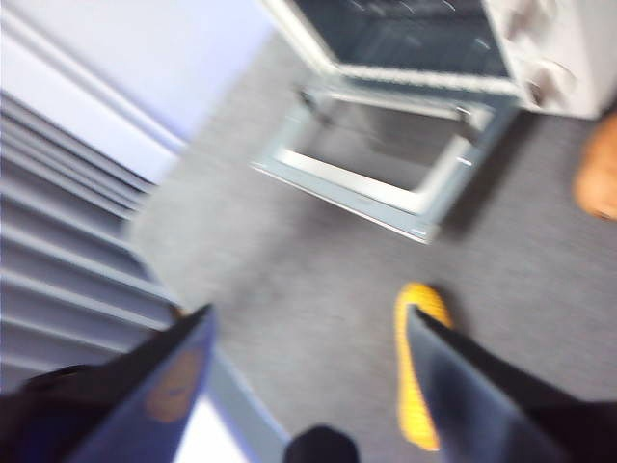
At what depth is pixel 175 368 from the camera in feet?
0.319

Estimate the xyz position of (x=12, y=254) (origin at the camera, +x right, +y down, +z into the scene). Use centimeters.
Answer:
(-85.7, 6.8, 122.9)

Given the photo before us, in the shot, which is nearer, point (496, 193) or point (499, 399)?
point (499, 399)

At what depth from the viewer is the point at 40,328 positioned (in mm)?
1208

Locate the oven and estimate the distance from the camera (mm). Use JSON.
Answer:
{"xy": [549, 49], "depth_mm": 317}

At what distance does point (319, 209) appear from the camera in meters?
0.543

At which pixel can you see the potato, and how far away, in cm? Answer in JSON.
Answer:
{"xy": [600, 177], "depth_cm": 31.3}

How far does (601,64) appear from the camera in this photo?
33.8cm

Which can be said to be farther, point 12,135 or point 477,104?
point 12,135

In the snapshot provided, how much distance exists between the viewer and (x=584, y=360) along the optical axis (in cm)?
31.6

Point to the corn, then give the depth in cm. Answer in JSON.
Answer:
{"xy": [408, 390], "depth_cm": 34.3}

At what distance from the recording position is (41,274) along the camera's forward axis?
127.7 centimetres

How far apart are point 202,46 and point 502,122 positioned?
1.193 metres

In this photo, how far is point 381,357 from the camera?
409 mm

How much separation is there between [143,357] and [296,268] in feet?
1.405

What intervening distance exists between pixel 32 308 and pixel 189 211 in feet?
2.648

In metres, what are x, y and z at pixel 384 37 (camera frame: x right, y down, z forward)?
(0.086, -0.245, 0.554)

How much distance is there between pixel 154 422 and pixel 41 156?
1.413m

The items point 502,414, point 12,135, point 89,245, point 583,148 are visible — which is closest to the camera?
point 502,414

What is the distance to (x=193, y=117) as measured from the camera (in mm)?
1444
